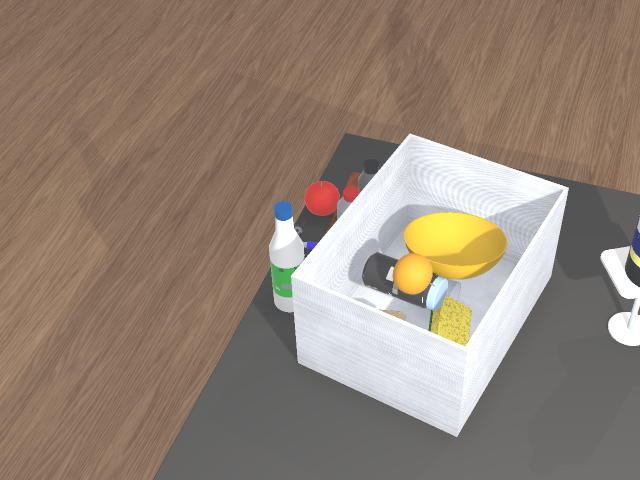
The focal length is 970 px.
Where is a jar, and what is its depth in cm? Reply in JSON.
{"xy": [384, 282], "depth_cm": 161.9}
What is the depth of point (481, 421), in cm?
156.9
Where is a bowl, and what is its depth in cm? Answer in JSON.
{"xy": [456, 243], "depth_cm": 173.1}
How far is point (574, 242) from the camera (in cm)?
184.7
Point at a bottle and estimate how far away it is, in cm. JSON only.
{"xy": [284, 256], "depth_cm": 164.6}
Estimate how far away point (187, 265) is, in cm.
289.6
